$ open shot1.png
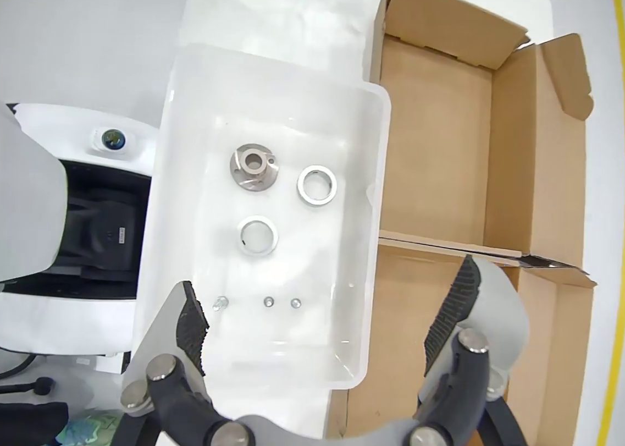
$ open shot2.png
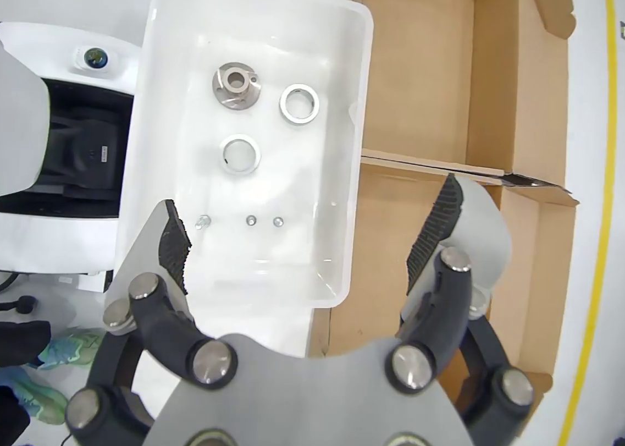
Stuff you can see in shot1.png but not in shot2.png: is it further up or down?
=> up
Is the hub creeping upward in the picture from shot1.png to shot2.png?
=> yes
